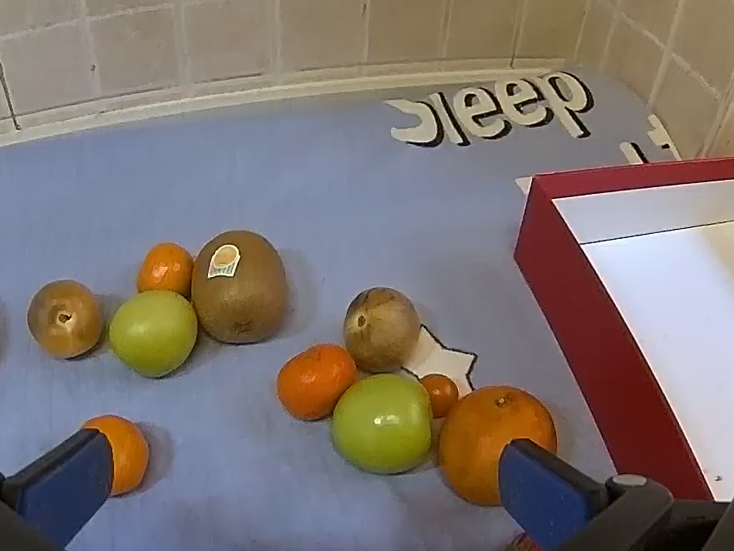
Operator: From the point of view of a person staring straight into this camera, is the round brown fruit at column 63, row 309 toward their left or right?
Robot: right
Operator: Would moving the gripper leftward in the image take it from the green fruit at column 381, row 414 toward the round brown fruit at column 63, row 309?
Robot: yes
